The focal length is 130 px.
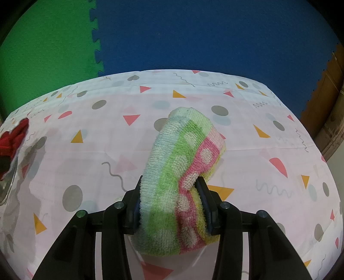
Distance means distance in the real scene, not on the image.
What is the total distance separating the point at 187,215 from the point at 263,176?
0.118m

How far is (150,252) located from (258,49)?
531 millimetres

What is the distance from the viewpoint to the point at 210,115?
20.0 centimetres

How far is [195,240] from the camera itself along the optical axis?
69 mm

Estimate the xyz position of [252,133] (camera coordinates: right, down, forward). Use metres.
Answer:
(0.129, -0.020, 0.180)

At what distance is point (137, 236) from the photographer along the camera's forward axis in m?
0.068

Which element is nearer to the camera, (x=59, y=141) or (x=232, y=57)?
(x=59, y=141)

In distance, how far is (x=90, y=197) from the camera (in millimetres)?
110

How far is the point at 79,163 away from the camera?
13.5cm

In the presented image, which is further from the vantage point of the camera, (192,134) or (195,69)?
(195,69)

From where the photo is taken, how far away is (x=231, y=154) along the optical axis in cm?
15.1

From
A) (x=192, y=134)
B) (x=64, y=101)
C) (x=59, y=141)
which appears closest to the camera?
(x=192, y=134)

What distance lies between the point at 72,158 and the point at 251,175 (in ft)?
0.740

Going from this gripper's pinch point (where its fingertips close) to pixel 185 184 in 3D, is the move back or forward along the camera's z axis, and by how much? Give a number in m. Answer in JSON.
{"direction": "back", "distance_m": 0.039}

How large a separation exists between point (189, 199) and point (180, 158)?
0.029 meters

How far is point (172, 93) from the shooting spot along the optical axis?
0.243m

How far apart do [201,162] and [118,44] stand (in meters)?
0.381

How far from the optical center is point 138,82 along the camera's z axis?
276 millimetres

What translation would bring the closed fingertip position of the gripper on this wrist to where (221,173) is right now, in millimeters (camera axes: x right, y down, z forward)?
(54, -7, 5)

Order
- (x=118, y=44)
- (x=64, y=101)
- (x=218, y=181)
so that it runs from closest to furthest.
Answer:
(x=218, y=181) → (x=64, y=101) → (x=118, y=44)

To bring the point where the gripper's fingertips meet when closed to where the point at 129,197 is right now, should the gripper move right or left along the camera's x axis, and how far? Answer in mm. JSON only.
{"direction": "left", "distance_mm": 29}

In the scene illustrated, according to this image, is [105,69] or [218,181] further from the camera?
[105,69]

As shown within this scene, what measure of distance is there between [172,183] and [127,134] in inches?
4.31

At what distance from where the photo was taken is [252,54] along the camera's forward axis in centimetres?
29.1

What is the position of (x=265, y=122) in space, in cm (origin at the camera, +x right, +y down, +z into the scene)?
(18.0, -4.5, 20.3)

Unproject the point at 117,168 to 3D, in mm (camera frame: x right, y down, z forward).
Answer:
(-58, 24, 135)

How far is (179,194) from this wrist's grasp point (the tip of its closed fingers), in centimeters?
4.6
